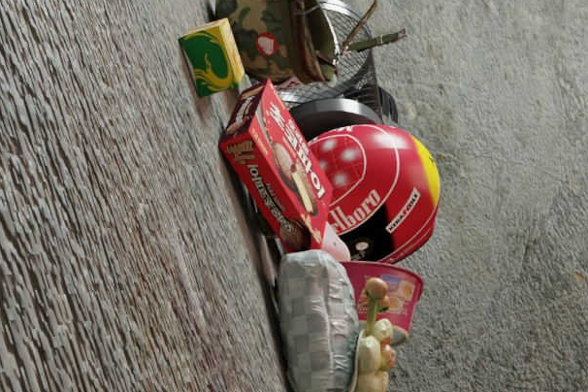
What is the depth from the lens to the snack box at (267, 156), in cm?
97.7
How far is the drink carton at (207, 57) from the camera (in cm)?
89.8
